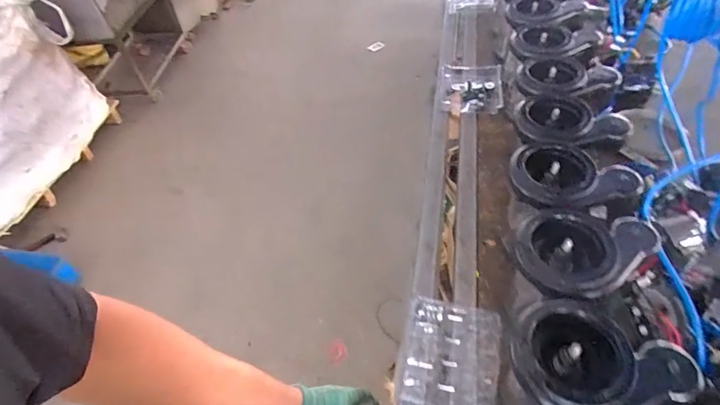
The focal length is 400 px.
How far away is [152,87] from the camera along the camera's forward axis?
7.407ft

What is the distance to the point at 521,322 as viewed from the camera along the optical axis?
0.435 m

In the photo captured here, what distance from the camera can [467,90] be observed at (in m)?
0.988

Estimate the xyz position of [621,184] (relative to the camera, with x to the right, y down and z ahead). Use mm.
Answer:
(365, -26, 560)

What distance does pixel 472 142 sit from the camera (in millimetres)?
882

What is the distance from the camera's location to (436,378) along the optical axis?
1.839 feet

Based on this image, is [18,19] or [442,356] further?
[18,19]

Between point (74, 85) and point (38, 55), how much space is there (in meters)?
0.166

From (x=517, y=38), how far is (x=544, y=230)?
1.527ft

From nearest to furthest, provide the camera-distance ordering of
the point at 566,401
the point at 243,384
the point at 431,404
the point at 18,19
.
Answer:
the point at 566,401
the point at 243,384
the point at 431,404
the point at 18,19

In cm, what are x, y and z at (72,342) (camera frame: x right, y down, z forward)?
(-23.0, 11.2, 32.1)

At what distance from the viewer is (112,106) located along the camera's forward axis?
2148 mm

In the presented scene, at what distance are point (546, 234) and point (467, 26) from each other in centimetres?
82.7

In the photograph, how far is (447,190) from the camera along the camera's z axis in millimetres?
1532

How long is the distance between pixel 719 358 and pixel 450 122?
4.910 feet

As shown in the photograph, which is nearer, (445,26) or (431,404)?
(431,404)

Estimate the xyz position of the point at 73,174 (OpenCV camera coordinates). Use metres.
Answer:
(-1.464, -0.144, 2.049)

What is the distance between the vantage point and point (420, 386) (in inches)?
21.92

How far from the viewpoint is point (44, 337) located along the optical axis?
0.278 metres

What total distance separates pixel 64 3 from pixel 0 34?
0.488 m

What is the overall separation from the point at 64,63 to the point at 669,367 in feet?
7.545

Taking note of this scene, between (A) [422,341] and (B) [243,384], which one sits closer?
(B) [243,384]

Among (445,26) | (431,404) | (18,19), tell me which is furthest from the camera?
(18,19)
